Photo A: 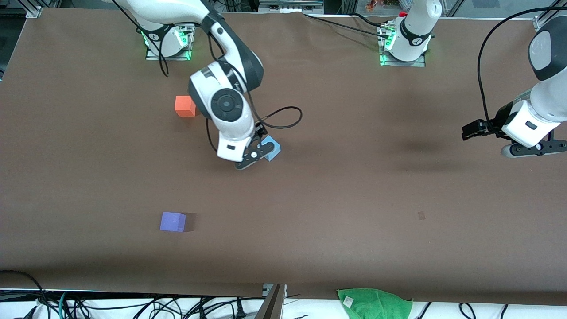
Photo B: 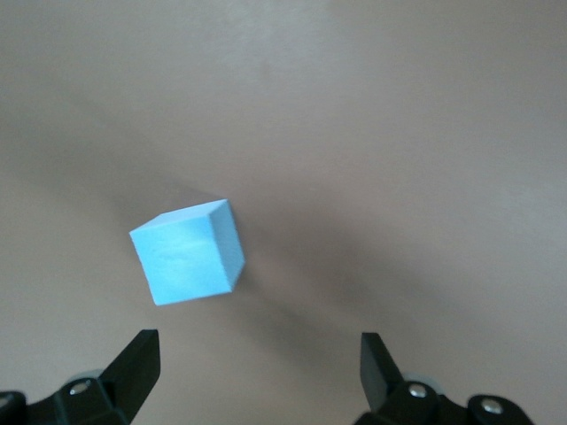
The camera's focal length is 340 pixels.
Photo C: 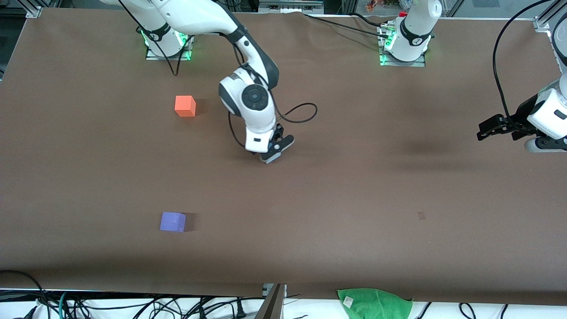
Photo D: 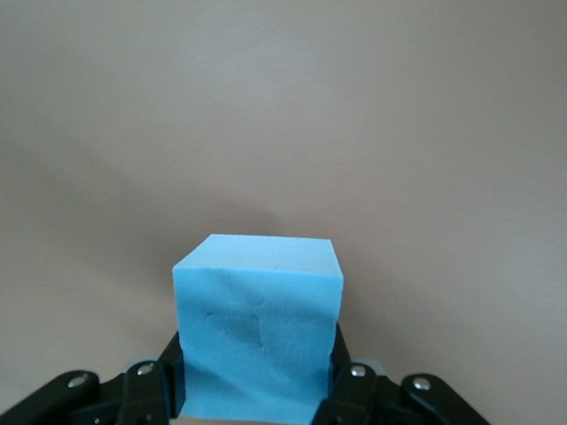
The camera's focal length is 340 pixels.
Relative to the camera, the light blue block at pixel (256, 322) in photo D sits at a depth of 124 millimeters.
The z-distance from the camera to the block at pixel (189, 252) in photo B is 244 millimeters.
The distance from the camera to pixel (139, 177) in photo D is 212 millimeters.
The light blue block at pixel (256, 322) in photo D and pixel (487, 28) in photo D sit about 213 millimeters from each other.
